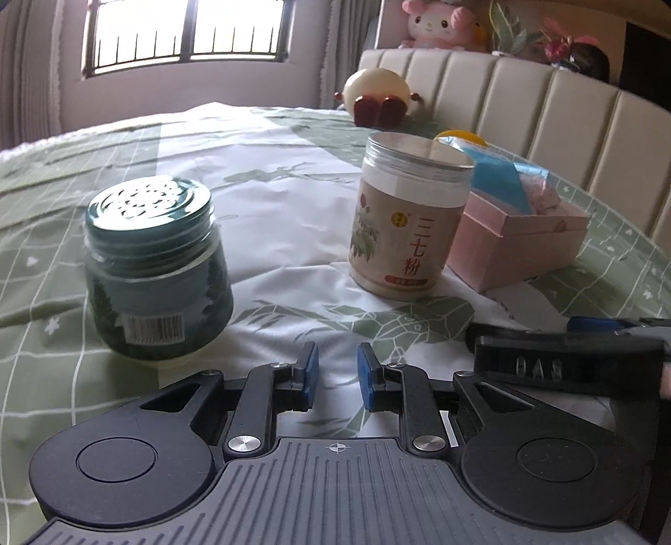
So how far away from us is the spot at <330, 193> in this picture in cm? Round it.
Answer: About 34 cm.
Give me the depth of the spot at <461, 426>. (in cm) Round it.
Answer: About 8 cm.
Measure how far the spot at <330, 193> and the spot at <145, 250> are from each other. (in cm) Round it.
Answer: About 26 cm.
Tell me the distance from the viewpoint to the spot at <333, 363>. (in cm) Round it.
Answer: About 16 cm.
Between the spot at <490, 164> and the spot at <145, 250>, what's closest to the camera?
Answer: The spot at <145, 250>.
Checking: how far is the spot at <321, 371> from my camera right now in cm? Round it.
Answer: About 16 cm.
Looking at this photo, what's the depth of the spot at <433, 35> in cm? Round it.
Answer: About 104 cm.
The spot at <333, 363> and the spot at <490, 164>: distance in cm? Round it.
Answer: About 21 cm.
